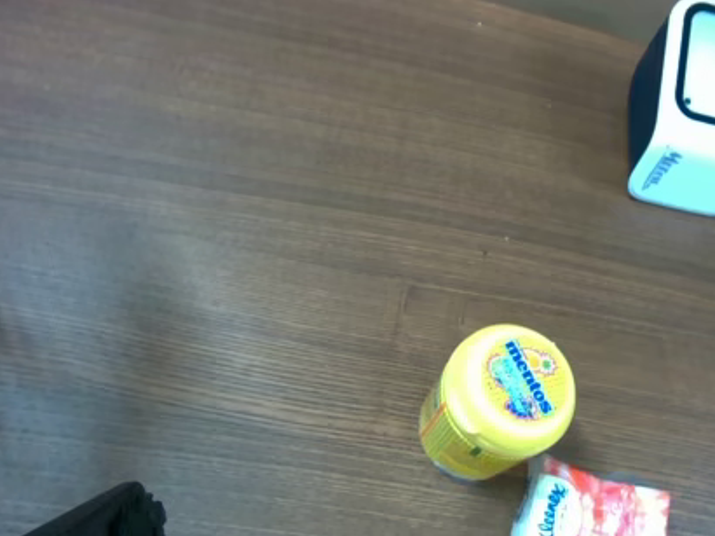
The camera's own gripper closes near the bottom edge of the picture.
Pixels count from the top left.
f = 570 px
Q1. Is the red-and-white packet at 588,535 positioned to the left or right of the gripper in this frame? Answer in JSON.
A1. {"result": "right"}

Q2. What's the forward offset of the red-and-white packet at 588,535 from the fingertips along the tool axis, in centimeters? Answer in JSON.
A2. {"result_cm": 12.9}

